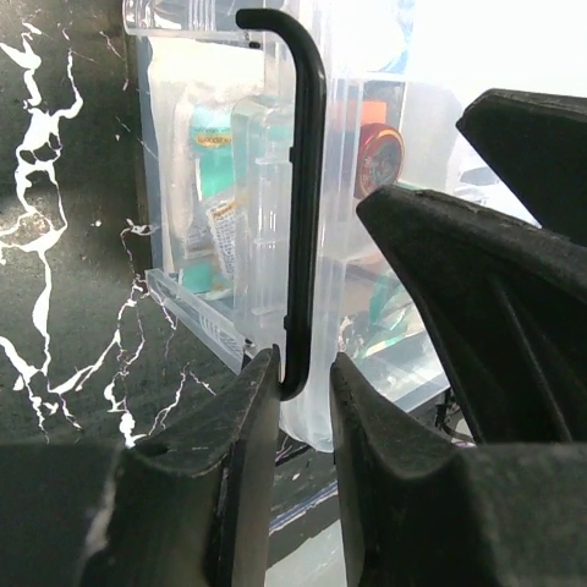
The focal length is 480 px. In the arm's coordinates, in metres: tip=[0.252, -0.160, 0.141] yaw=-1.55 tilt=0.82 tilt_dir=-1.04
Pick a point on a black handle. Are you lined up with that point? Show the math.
Black handle: at (253, 18)
Going straight down, the gripper lands at: (265, 332)
Gap right in the image: about -0.007 m
Gap up in the image: about 0.092 m
Image right, in the arm's axes = (cos(yaw), sin(yaw)) = (cos(-1.55), sin(-1.55)) = (0.021, -1.000)
Image up, in the arm's axes = (-sin(yaw), cos(yaw)) = (1.000, 0.021)
Move = gap right * image right + gap up * image up = -0.007 * (0.021, -1.000) + 0.092 * (1.000, 0.021) = (0.092, 0.009) m
Target = tip + move = (0.252, -0.160) + (0.092, 0.009) = (0.344, -0.151) m
Length of the move = sqrt(0.092^2 + 0.009^2) = 0.092 m
Lined up (within 0.02 m)? 0.092 >= 0.02, so no
